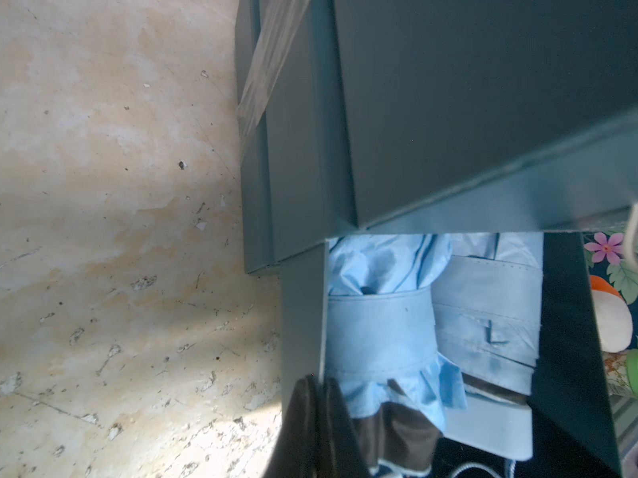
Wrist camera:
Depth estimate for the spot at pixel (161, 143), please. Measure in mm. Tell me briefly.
The range from the camera to the spot at pixel (161, 143) is 203 mm.
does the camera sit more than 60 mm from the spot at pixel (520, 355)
yes
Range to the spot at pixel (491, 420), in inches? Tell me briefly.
Seen from the camera, the spot at pixel (491, 420) lies at a depth of 5.0 in.
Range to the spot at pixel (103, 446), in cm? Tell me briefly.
Measured from the camera, the spot at pixel (103, 446) is 16.0 cm away.
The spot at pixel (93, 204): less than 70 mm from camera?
no
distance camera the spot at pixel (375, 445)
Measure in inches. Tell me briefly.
The spot at pixel (375, 445) lies at roughly 3.7 in from the camera.
